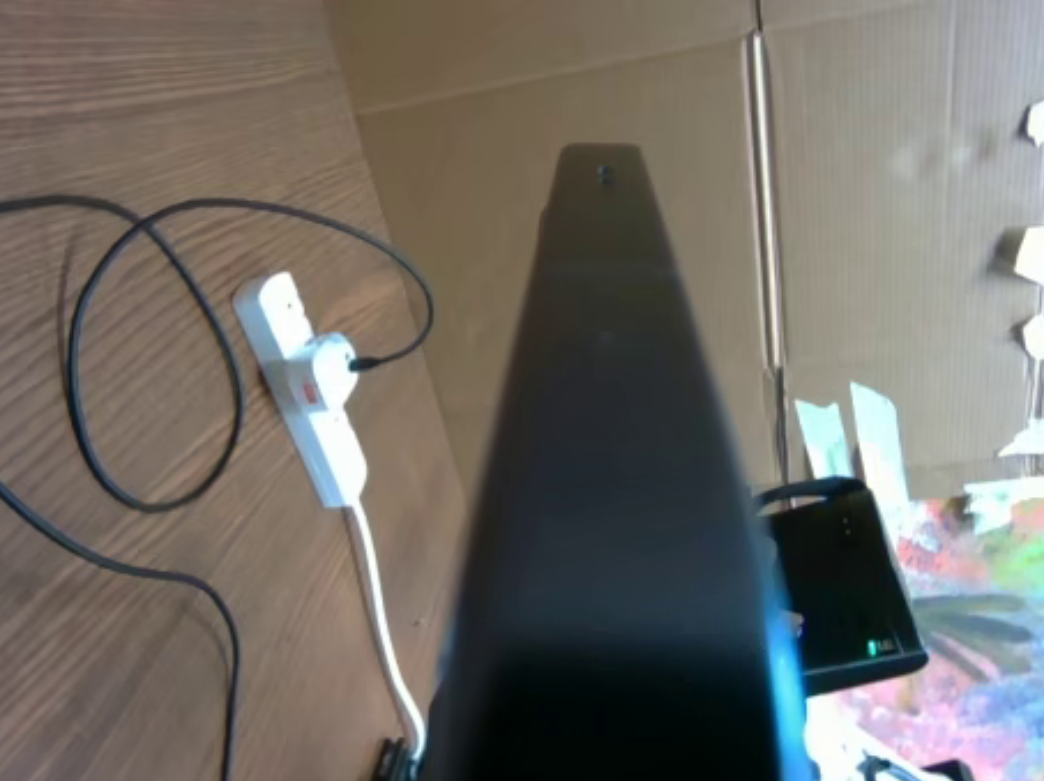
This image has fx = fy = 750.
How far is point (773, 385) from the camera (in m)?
0.949
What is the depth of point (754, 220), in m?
0.857
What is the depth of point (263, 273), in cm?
60.8
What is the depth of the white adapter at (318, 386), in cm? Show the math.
Physical size ≈ 6.3 cm
Edges: (279, 404), (352, 371)
Size in pixels = √((352 - 279)² + (404 - 371)²) = 80 px
Depth = focal length × physical size / size in pixels = 750 × 6.3 / 80 = 59.1 cm
